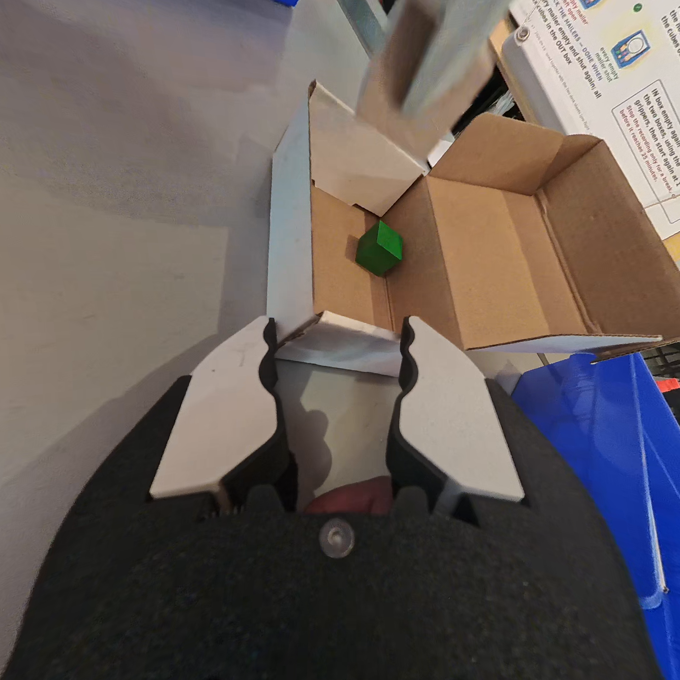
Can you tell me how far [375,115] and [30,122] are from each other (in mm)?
146

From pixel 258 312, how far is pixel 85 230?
79mm

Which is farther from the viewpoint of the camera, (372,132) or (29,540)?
(372,132)

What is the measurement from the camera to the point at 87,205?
123 mm

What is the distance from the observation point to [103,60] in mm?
149

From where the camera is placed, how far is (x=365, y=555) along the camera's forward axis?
47 millimetres

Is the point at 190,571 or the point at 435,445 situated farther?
the point at 435,445

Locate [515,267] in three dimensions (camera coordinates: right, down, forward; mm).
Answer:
(126, -52, 204)

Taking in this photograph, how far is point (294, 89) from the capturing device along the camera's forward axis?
0.250m

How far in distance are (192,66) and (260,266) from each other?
0.475 feet

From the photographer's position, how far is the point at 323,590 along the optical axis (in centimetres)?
4.3

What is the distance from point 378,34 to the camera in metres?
0.437

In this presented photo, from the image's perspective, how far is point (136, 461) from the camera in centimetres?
6.5

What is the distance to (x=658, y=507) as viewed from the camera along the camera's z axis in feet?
1.016

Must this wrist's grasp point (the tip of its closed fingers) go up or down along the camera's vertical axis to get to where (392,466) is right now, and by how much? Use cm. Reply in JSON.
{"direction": "down", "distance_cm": 4.4}

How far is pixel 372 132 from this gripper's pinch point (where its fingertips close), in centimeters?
14.0

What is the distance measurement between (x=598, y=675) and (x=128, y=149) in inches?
8.73

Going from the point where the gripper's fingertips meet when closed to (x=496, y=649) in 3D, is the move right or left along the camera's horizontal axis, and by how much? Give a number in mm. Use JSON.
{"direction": "right", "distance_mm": 22}

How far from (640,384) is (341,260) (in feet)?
1.081

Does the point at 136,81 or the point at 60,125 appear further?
the point at 136,81

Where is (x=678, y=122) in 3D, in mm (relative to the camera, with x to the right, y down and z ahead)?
(317, -204, 268)

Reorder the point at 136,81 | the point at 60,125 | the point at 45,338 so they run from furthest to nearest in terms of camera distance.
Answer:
the point at 136,81 → the point at 60,125 → the point at 45,338

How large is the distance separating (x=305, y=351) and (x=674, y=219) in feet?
1.295

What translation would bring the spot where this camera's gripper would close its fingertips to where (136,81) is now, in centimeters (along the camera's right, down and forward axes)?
(-11.1, -13.3, 1.4)

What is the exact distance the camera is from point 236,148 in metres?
0.186

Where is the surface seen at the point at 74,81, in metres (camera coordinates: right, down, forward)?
(-0.127, -0.124, 0.137)

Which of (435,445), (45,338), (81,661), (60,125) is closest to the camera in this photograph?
(81,661)
